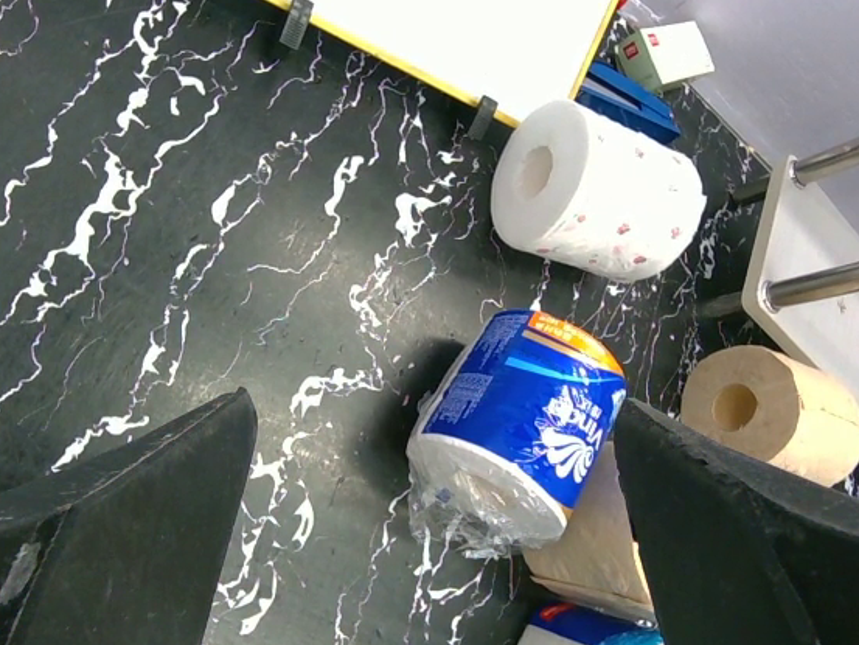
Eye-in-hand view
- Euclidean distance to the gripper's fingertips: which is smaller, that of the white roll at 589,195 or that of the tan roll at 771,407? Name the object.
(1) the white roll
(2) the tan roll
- 1
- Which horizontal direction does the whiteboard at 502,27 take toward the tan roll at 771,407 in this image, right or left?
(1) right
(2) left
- 1
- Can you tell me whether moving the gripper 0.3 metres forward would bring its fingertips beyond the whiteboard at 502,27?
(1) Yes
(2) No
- 2
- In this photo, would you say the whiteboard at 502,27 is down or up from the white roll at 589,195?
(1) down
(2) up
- 2
